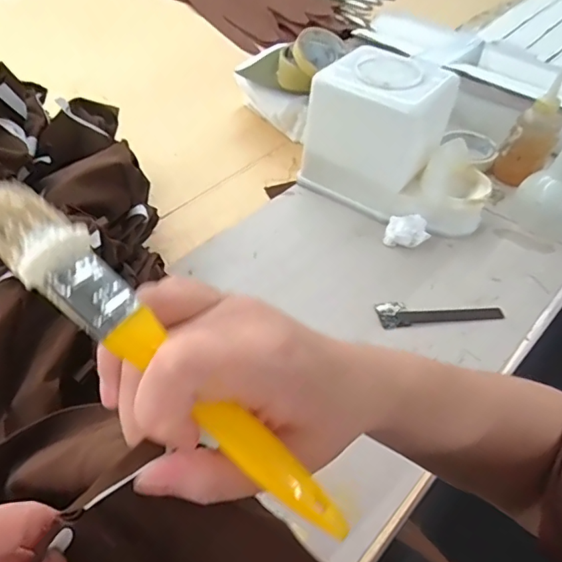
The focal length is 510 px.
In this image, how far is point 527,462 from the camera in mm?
319

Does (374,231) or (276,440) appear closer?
(276,440)

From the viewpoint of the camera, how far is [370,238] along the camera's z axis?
27.35 inches

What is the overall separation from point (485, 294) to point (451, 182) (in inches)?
6.63

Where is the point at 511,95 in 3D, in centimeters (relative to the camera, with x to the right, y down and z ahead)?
(36.2, -29.1, 86.7)

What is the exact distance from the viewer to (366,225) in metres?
0.713

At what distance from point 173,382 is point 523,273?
61.0 centimetres

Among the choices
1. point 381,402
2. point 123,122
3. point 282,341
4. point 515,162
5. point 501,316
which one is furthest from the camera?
point 123,122

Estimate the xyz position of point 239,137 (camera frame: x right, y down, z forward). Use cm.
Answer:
(-7.3, -24.3, 88.7)

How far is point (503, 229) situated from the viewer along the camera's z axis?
2.378ft

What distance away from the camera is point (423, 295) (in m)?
0.621

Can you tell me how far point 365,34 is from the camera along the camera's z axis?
985 millimetres

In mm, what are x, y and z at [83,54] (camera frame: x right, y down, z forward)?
(-346, -393, 895)

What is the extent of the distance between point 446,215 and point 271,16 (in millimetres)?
659

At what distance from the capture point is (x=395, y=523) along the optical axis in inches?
16.77

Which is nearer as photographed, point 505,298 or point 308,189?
point 505,298

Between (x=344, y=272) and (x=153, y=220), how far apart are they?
0.244 meters

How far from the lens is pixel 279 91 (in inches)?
31.84

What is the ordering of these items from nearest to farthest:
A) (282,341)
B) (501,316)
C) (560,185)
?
(282,341) → (501,316) → (560,185)

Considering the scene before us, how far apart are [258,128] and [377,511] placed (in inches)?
25.49

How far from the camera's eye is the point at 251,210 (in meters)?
0.710

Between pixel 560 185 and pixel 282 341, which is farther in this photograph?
pixel 560 185

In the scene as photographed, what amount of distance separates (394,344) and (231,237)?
0.246 meters
